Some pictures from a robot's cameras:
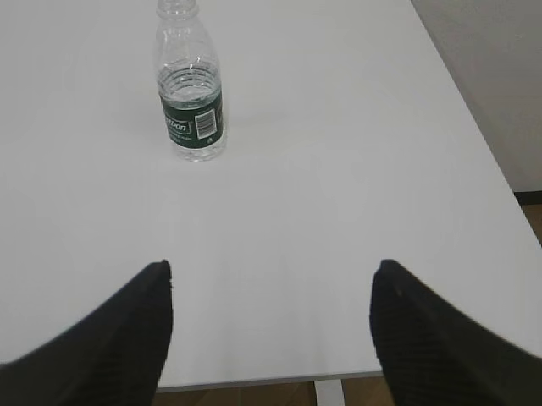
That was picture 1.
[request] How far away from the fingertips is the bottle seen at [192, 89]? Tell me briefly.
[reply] 292mm from the fingertips.
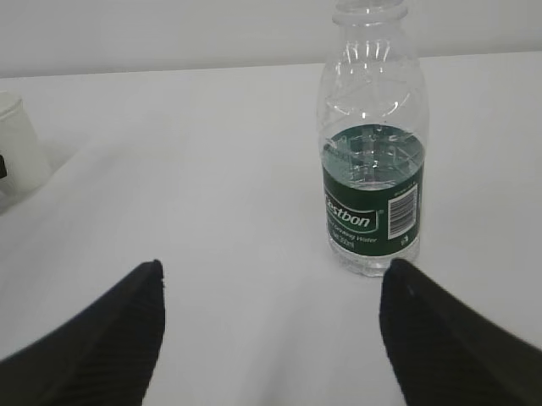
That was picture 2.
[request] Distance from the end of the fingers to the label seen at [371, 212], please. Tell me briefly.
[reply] My estimate: 127mm.
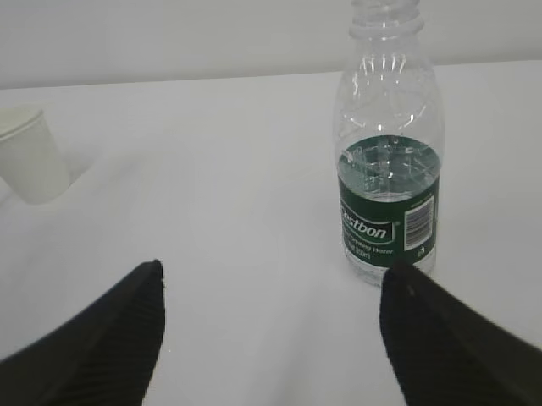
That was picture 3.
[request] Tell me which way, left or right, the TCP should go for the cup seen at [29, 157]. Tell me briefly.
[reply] Left, that's it.
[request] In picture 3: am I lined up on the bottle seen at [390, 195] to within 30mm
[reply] No.
